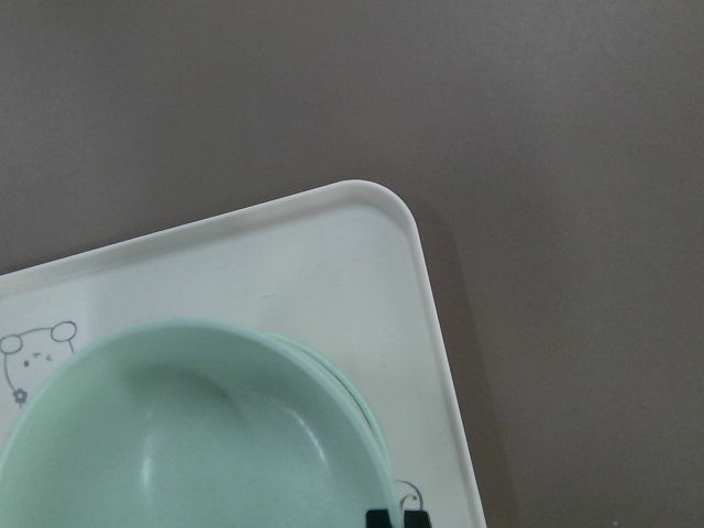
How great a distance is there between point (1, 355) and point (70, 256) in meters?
0.082

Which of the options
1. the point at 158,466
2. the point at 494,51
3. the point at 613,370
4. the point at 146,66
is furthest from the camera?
the point at 146,66

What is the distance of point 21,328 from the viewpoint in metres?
0.321

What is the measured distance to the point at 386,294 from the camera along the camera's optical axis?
268 millimetres

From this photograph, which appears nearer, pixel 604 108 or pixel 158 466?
pixel 158 466

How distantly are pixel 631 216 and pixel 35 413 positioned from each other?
276 mm

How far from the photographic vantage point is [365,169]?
278mm

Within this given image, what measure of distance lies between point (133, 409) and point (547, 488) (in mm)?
196

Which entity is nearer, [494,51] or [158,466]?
[158,466]

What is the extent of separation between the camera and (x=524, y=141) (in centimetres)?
26.0

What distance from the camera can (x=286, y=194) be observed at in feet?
0.944

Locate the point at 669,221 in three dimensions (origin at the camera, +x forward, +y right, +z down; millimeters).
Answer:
(242, 151, -19)

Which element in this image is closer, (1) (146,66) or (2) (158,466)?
(2) (158,466)

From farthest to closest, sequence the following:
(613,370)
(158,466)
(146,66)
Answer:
1. (146,66)
2. (613,370)
3. (158,466)

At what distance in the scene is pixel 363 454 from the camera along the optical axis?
216 mm

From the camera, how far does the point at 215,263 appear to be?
0.961 ft

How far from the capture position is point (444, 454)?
0.840 ft

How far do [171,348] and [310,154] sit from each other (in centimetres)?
13.1

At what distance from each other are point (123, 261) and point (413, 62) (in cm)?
20.4

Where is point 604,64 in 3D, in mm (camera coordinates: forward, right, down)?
(254, 125, -99)

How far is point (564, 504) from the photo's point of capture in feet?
0.804

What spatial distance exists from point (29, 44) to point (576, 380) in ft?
1.287

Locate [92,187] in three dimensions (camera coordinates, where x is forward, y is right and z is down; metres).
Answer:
(0.318, -0.163, -0.047)
